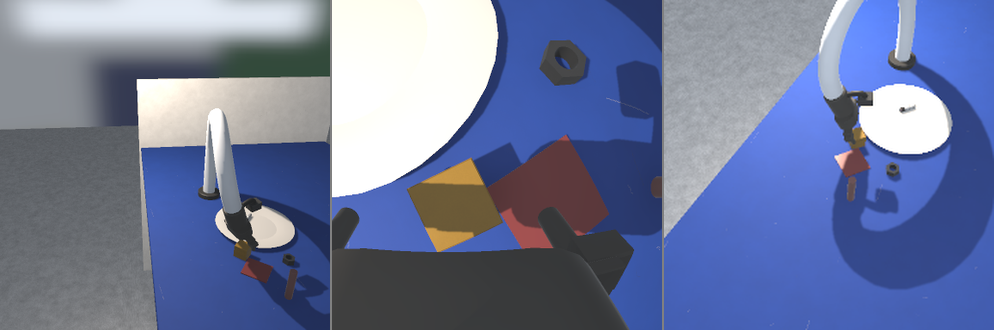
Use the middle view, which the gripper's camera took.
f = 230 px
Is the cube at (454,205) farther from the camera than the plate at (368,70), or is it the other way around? the plate
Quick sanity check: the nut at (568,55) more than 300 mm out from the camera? no
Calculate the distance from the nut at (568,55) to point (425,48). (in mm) 117 mm
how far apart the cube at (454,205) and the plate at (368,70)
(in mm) 128 mm
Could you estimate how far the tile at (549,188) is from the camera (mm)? 168 mm
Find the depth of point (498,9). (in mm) 177 mm
